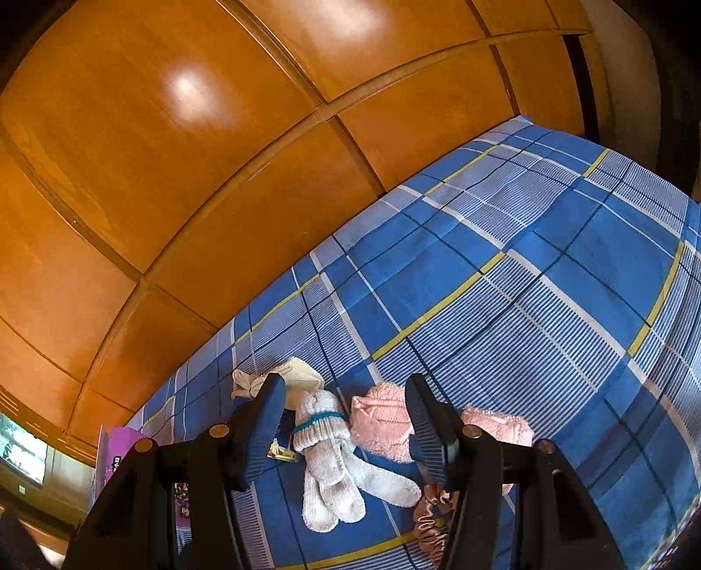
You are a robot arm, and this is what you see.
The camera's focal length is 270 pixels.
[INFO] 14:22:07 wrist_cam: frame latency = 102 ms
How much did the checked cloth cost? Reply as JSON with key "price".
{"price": "can't tell from the photo"}
How far away does the spot at (338, 474) sit from the point where this was shot? Answer in m.
0.158
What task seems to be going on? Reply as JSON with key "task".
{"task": "picking up or sorting small items on a bed or covered surface"}
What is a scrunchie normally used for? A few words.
Tying back hair
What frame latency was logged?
The logged frame latency was 102 ms.
